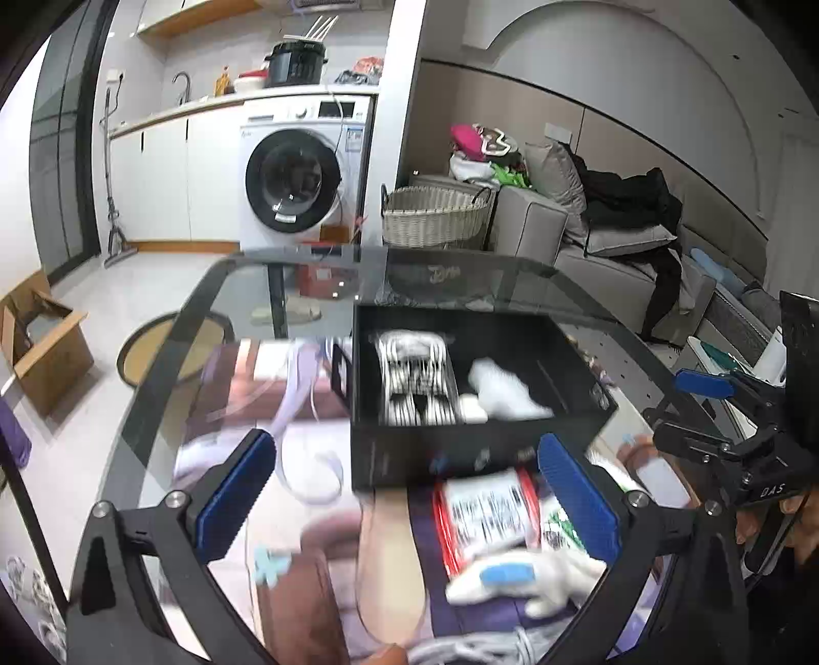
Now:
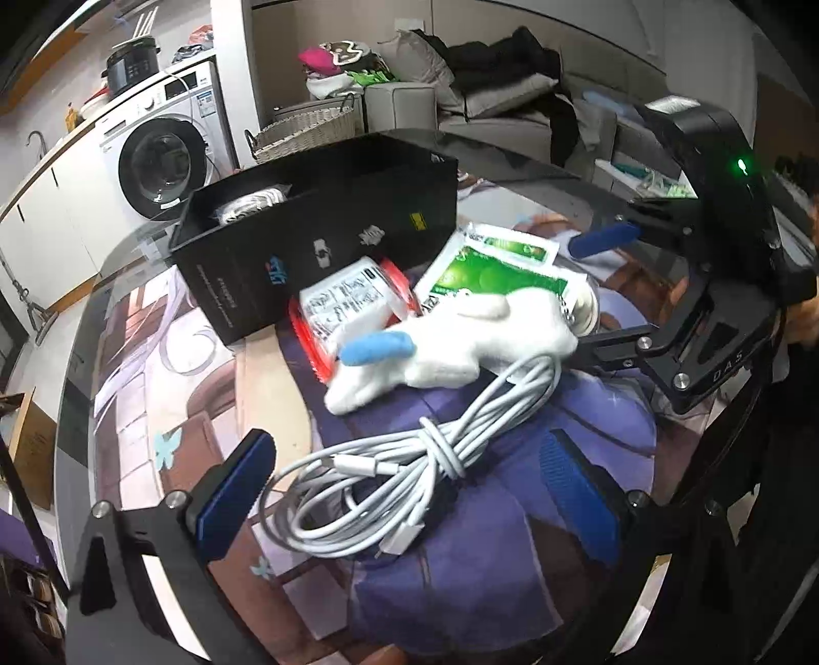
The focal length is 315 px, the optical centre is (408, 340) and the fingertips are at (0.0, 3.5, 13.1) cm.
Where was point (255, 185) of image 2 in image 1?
[419, 322]
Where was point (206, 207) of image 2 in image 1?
[366, 323]
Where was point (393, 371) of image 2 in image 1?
[512, 590]
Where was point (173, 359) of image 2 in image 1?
[289, 477]
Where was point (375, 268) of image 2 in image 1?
[519, 488]
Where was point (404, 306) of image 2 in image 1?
[534, 536]
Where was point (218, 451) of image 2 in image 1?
[331, 598]
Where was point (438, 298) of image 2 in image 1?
[555, 530]
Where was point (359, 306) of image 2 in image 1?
[503, 530]
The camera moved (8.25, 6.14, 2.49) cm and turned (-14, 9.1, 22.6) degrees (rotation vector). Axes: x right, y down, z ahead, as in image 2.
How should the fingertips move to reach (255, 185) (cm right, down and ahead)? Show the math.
Same point in image 1: (419, 322)
Lens distortion: too large to triangulate
Estimated depth ≈ 21.4 cm
Right of the camera ≈ -12.6 cm
Down from the camera ≈ -12.7 cm
Offset = (right, down, depth) − fingertips = (-12.6, -12.7, 21.4) − (0.0, 3.5, 13.1) = (-12.6, -16.2, 8.3) cm
Between the fingers? no
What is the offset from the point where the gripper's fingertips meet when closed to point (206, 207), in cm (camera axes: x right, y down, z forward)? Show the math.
Same point in image 1: (366, 323)
Lens distortion: too large to triangulate
Estimated depth ≈ 19.8 cm
Right of the camera ≈ -16.2 cm
Down from the camera ≈ -10.7 cm
Offset = (right, down, depth) − fingertips = (-16.2, -10.7, 19.8) − (0.0, 3.5, 13.1) = (-16.2, -14.2, 6.7) cm
Between the fingers? no
